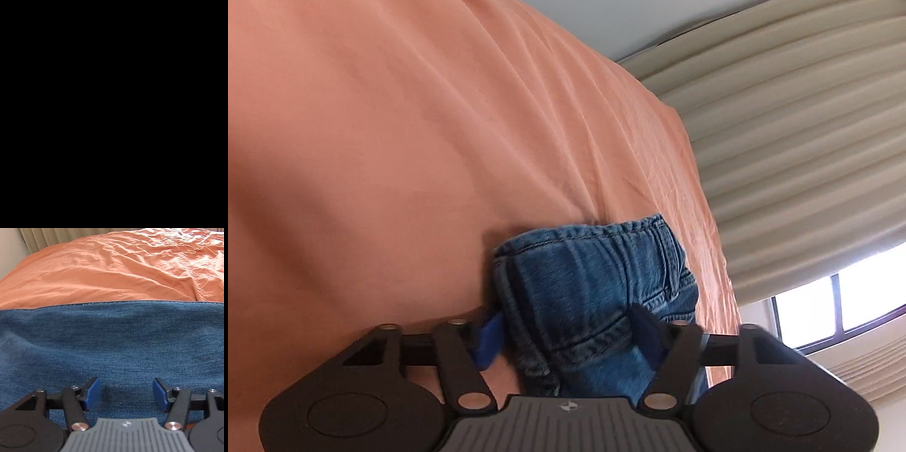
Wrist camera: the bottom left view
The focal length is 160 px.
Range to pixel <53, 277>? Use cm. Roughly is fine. roughly 50 cm
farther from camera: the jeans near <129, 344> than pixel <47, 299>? no
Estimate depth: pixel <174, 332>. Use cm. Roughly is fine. roughly 24 cm
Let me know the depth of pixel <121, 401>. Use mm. roughly 191 mm
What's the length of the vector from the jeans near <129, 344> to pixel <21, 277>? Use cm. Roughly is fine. roughly 65 cm
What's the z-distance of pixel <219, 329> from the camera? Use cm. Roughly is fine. roughly 23 cm
